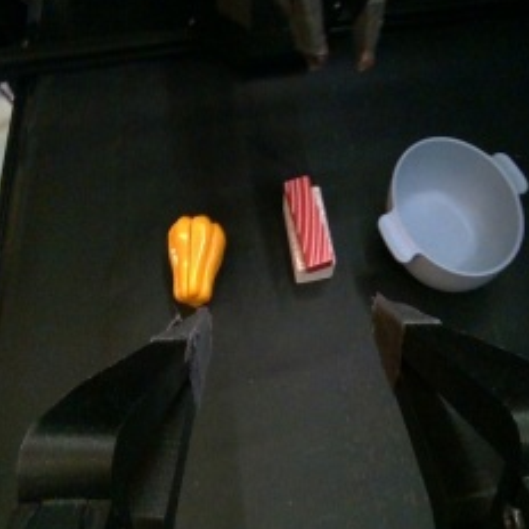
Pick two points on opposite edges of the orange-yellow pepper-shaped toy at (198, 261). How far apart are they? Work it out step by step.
Actual size ≈ 4.4 cm
Edge pixels: (169, 261), (222, 261)
Size in pixels = 222 − 169 = 53 px
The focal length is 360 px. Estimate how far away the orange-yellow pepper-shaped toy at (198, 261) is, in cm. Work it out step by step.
Depth = focal length × actual size / size in pixels = 360 × 4.4 / 53 = 29.9 cm
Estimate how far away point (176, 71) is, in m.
0.45
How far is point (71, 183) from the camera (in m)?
0.37
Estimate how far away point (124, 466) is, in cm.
7.4
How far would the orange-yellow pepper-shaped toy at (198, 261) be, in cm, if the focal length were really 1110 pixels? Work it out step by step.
Depth = focal length × actual size / size in pixels = 1110 × 4.4 / 53 = 92.2 cm
